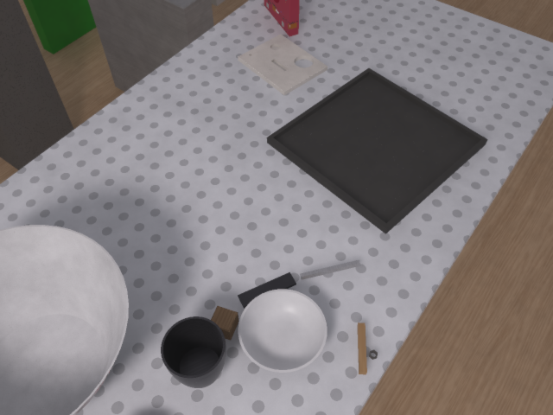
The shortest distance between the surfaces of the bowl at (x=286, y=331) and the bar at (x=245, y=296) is 1.7cm.
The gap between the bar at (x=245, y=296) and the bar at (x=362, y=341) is 9.7cm.
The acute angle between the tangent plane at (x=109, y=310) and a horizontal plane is 65°.
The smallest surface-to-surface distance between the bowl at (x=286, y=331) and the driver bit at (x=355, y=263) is 3.9cm.
